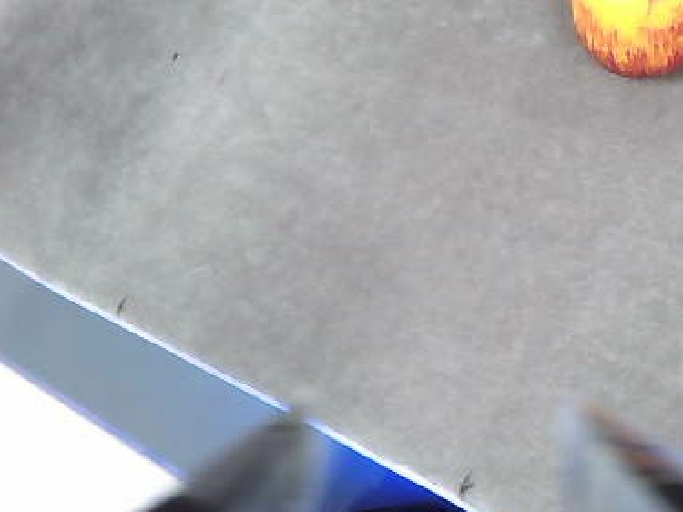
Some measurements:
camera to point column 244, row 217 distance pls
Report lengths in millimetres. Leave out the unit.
445

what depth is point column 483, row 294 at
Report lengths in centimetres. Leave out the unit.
36.8

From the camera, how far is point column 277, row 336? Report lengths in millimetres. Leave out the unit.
409

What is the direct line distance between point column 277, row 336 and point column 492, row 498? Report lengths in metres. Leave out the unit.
0.134

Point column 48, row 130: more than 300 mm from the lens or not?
yep

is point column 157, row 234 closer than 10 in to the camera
nope

